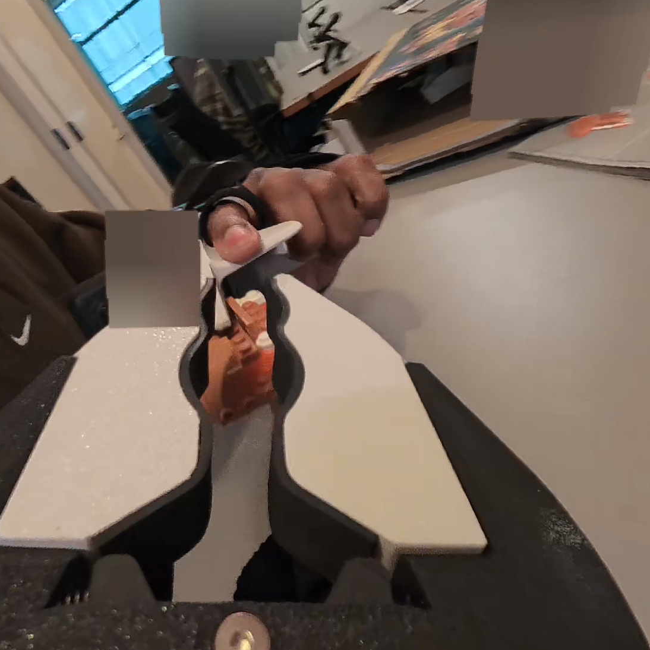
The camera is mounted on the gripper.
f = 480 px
| front-most of the assembly at pixel (240,365), the spot at pixel (490,385) | The assembly at pixel (240,365) |
| depth reading for the spot at pixel (567,196) | 14.7 in |
| lens-to-spot at pixel (356,408) distance | 3.4 in |
| excess range of the spot at pixel (320,321) relative to the spot at pixel (394,623) | 2.1 in |
| the assembly at pixel (240,365) to the spot at pixel (567,196) straight line | 12.1 in |
| depth reading for the spot at pixel (49,47) | 127.8 in |
| point-to-point distance the spot at pixel (320,321)–the spot at pixel (49,47) | 169.8 in |
| estimated depth of the spot at pixel (57,262) | 13.6 in |
